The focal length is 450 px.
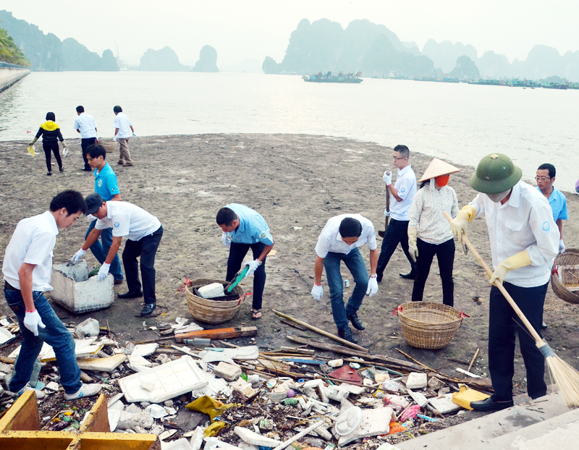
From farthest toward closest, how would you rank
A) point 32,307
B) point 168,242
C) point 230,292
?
point 168,242 > point 230,292 > point 32,307

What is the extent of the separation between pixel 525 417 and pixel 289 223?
6.54 m

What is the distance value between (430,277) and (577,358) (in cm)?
253

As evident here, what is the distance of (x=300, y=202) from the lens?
11227 millimetres

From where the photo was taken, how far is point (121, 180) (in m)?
12.7

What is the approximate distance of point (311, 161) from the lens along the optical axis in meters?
16.2

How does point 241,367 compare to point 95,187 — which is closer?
point 241,367

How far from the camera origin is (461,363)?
501cm

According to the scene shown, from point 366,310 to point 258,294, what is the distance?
155cm

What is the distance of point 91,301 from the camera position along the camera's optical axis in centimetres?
562

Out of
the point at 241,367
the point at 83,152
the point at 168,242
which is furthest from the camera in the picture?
the point at 83,152

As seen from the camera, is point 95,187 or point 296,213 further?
point 296,213

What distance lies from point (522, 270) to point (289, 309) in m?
3.21

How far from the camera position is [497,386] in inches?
159

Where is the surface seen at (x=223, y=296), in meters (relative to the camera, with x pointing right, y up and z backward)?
(-0.86, -0.92, -5.84)

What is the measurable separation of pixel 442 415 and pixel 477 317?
229cm

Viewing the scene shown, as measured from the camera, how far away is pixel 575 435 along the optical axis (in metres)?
2.98

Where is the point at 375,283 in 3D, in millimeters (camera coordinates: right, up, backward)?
(1035, -712, -5445)

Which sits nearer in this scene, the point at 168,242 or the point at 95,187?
the point at 95,187

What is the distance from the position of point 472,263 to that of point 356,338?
3476 millimetres

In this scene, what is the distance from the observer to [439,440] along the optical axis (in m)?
3.32

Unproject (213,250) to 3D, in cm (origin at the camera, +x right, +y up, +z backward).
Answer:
(-136, -46, -802)

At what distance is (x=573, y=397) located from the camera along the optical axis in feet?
11.3
